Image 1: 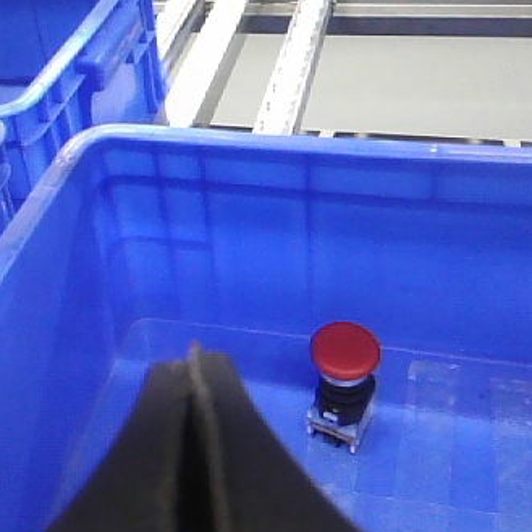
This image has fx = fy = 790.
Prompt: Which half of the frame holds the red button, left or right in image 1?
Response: Right

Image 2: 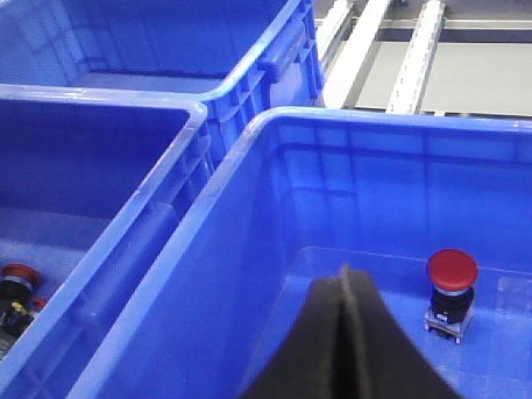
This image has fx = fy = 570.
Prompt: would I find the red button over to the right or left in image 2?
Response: Right

